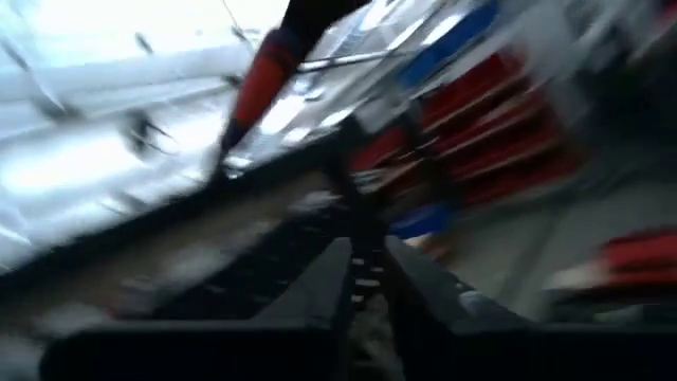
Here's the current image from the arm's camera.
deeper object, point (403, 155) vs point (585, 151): Point (403, 155).
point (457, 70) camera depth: 3.16 m.
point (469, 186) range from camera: 3.26 m.
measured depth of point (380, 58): 3.58 m.
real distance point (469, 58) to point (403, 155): 1.13 m.
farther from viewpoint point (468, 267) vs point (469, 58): Point (469, 58).
